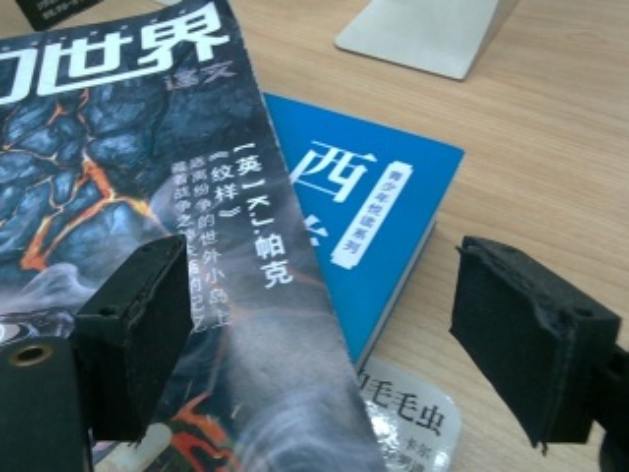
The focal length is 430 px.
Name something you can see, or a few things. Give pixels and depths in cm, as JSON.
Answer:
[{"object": "blue book", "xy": [372, 197], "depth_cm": 13.6}, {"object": "magazine", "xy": [18, 166], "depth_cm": 14.0}]

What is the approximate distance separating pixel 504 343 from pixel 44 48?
8.47 inches

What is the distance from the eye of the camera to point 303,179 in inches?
5.60

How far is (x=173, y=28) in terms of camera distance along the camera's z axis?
0.19m

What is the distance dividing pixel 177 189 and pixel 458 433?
111 millimetres

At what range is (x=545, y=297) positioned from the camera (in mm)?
70

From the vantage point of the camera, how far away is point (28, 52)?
18.2cm

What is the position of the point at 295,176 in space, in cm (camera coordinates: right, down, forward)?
(-0.7, -2.0, 14.3)

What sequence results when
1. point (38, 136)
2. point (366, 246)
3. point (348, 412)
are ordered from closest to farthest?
1. point (348, 412)
2. point (366, 246)
3. point (38, 136)

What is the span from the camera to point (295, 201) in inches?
4.96

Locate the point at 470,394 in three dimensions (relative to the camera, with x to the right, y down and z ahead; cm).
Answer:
(5.1, 5.2, 14.3)

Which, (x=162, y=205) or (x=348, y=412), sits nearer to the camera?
(x=348, y=412)

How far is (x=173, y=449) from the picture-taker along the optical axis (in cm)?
8.8

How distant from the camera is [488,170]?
199 millimetres

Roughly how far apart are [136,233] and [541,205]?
162 millimetres

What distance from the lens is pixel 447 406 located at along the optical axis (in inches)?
5.16

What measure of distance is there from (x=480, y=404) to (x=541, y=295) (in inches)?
3.37

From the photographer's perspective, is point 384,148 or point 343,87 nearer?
point 384,148
